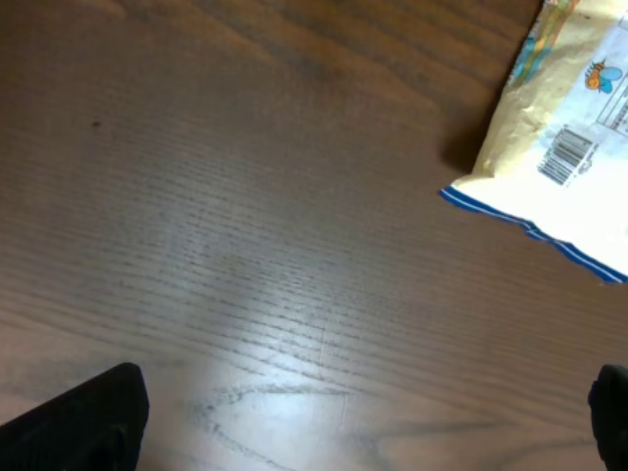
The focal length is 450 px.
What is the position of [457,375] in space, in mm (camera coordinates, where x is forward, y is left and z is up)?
(288, -95, -92)

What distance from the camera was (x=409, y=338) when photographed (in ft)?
0.92

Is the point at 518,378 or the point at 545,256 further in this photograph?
the point at 518,378

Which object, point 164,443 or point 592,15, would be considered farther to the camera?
point 164,443

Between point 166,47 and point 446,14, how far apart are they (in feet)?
0.46

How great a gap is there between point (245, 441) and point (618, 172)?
272 millimetres

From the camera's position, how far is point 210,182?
250 mm

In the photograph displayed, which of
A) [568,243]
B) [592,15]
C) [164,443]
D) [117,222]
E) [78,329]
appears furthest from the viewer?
[164,443]

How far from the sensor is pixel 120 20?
226 mm

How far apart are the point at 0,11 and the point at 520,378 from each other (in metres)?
0.35

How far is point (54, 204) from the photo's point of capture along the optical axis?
255 mm

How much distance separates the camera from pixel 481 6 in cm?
21.9

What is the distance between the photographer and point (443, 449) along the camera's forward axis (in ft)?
1.00

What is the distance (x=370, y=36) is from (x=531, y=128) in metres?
0.09

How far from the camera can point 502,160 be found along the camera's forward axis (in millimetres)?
210

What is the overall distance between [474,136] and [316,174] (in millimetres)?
89

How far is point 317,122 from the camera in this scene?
0.784ft

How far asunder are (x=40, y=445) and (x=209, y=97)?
19.4 cm

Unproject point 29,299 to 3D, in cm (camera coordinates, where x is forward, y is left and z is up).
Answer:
(27.3, 15.9, -3.6)

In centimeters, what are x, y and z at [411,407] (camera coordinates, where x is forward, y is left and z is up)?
(29.6, -6.6, -11.5)

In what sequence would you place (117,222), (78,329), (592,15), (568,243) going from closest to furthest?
(592,15) → (568,243) → (117,222) → (78,329)

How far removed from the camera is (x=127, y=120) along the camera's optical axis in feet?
0.79
